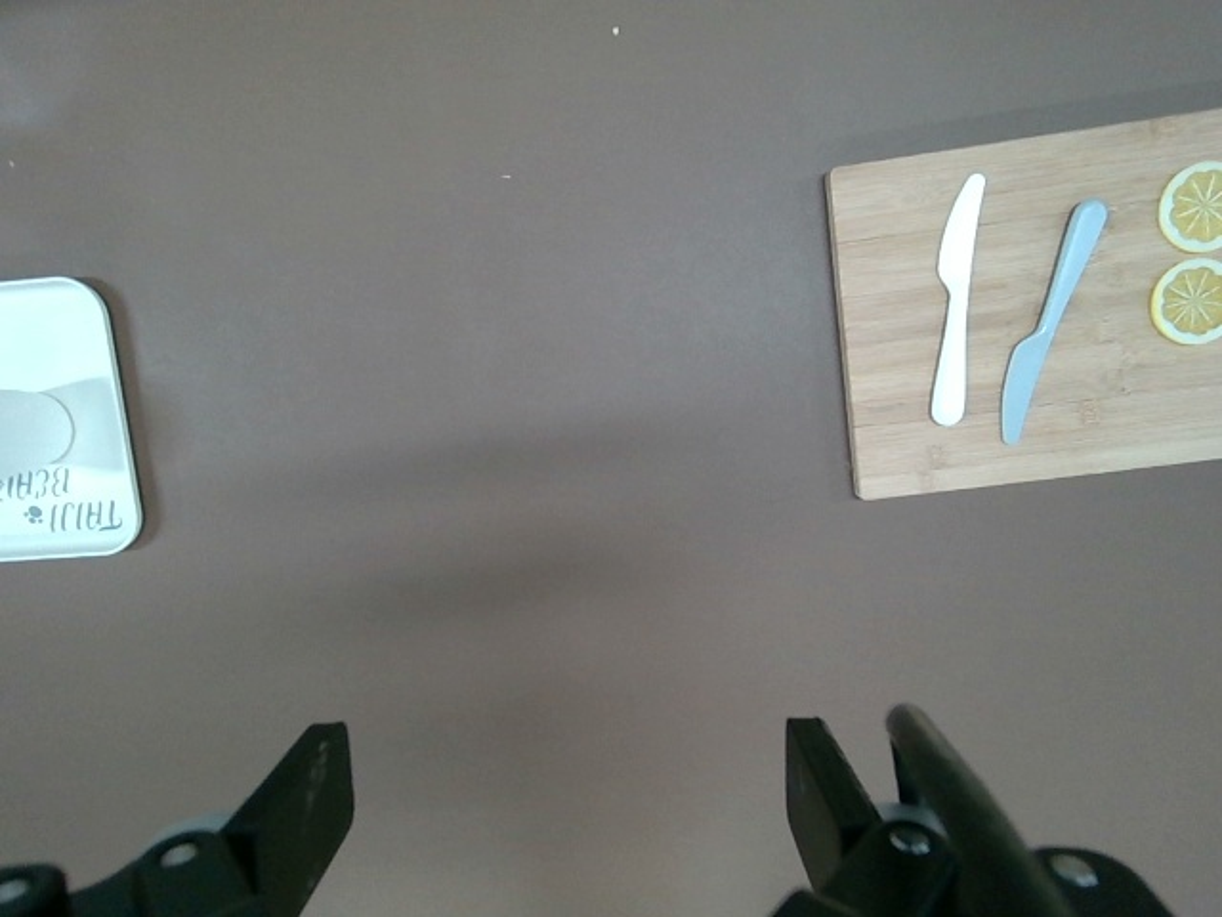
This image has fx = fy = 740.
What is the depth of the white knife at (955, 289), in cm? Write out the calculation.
True span ≈ 16.9 cm
Edges: (943, 425), (965, 181)
Span in the image = sqrt((965 - 943)^2 + (425 - 181)^2) = 245 px
Depth = focal length * true span / span in the image = 740 * 16.9 / 245 = 51.0 cm
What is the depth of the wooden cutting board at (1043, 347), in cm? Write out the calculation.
True span ≈ 23.8 cm
Edges: (1020, 140), (1058, 476)
Span in the image = sqrt((1058 - 1020)^2 + (476 - 140)^2) = 338 px
Depth = focal length * true span / span in the image = 740 * 23.8 / 338 = 52.1 cm
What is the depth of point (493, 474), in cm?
57.3
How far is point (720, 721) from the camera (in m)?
0.59
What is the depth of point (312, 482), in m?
0.58
